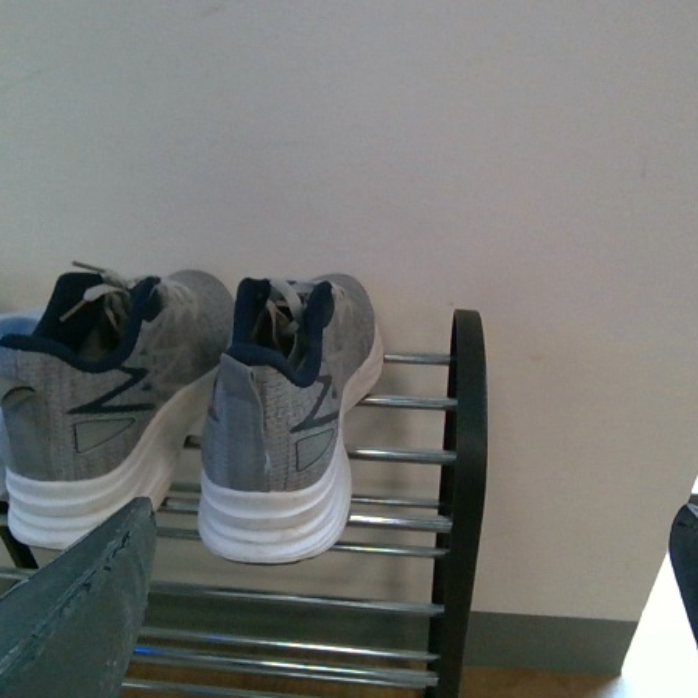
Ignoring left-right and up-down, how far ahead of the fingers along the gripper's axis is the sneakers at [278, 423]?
179 mm

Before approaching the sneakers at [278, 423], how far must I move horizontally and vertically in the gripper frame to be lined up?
Left 50 mm, then down 102 mm

